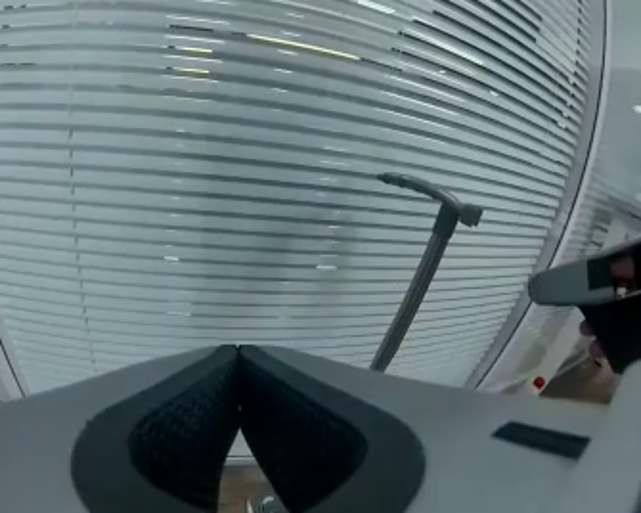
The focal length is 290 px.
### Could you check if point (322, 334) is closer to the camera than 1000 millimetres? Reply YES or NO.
YES

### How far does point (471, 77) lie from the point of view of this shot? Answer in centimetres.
Looks like 33.4 centimetres.

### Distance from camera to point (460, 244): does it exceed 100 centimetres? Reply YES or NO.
NO

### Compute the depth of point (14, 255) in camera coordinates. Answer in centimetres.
Roughly 24.1 centimetres.

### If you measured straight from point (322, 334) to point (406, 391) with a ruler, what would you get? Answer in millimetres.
Straight line: 394 millimetres.

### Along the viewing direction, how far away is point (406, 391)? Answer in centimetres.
Somewhere near 7.9 centimetres.

